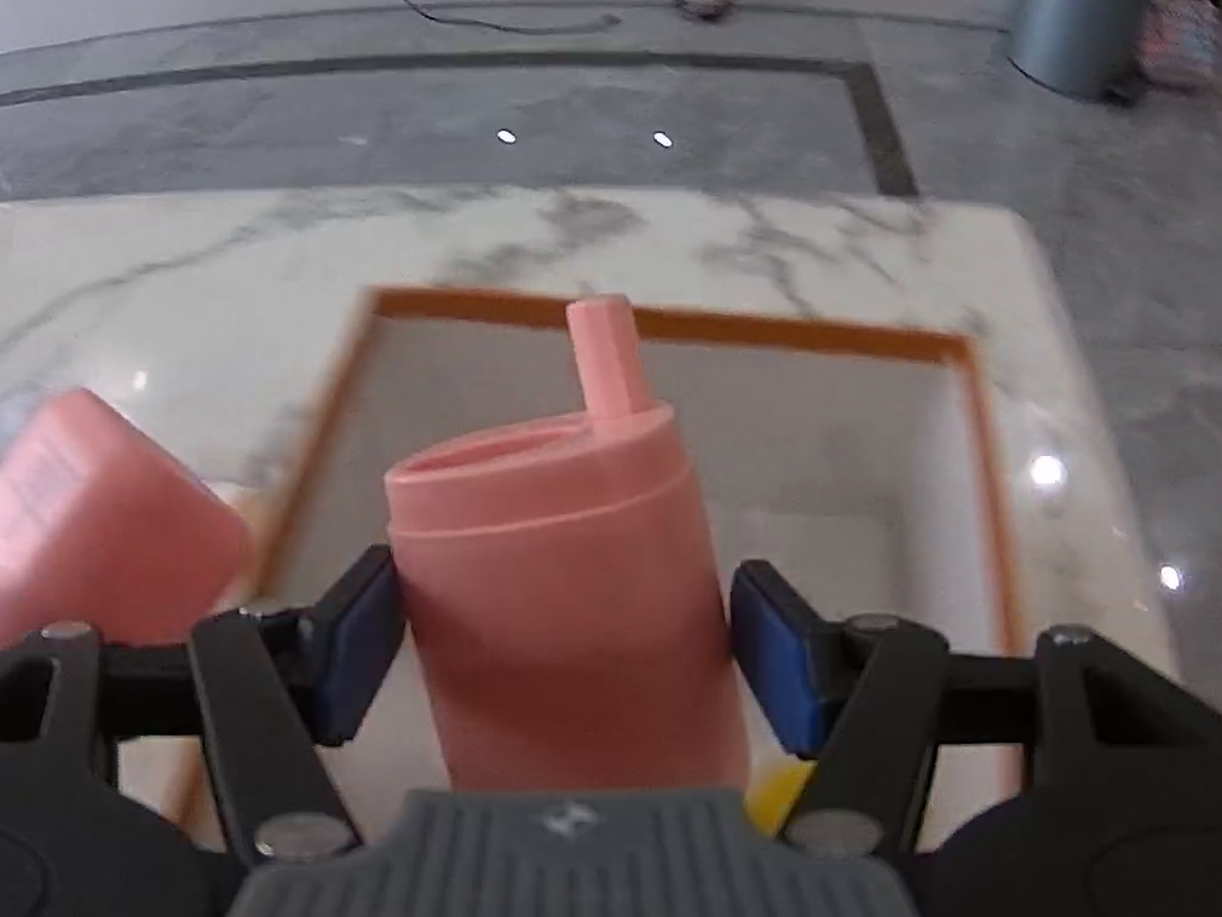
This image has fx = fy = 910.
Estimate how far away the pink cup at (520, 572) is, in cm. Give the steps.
Actual size ≈ 4.5 cm
Edges: (404, 598), (711, 532)
Apparent size = sqrt((711 - 404)^2 + (598 - 532)^2) = 314 px
Depth = focal length * actual size / apparent size = 910 * 4.5 / 314 = 13.0 cm
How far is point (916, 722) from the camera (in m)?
0.07
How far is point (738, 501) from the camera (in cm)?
38.0
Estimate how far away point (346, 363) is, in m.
0.30
